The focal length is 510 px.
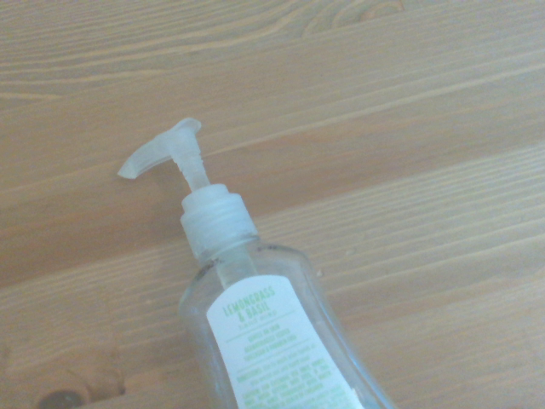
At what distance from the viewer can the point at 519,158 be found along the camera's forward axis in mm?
237

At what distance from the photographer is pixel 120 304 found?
0.729ft

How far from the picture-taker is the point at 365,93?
0.802ft

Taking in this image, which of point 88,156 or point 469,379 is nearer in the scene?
point 469,379

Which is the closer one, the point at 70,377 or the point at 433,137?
the point at 70,377

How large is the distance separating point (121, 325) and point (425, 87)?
0.175m

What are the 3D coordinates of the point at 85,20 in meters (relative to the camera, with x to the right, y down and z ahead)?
(-0.090, -0.093, 0.254)

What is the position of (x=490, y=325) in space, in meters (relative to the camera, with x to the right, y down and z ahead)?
(0.093, 0.049, 0.219)

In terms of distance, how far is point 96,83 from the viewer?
246 mm

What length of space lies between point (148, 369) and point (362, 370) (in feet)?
0.289

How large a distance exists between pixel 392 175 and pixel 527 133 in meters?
0.066

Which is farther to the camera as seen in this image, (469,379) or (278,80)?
(278,80)

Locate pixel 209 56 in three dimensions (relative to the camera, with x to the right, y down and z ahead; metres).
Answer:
(-0.029, -0.074, 0.250)

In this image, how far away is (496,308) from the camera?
22.1cm

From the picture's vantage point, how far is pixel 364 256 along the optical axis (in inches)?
8.91

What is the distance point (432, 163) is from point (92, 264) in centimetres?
15.8

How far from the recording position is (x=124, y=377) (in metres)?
0.215

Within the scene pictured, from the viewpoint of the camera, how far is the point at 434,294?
22.3 cm

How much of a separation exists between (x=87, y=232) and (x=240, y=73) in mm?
102

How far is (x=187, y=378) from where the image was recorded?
0.705 ft

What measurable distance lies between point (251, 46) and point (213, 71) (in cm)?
2.2
